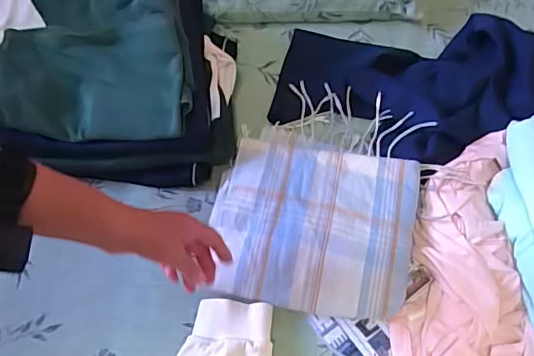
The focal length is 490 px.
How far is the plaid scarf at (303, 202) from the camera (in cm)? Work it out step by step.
Endpoints: (315, 111), (315, 317)
Actual span: about 29.5 cm
Span in pixels = 317 - 111 = 206 px
Depth = focal length * actual span / span in pixels = 490 * 29.5 / 206 = 70.2 cm
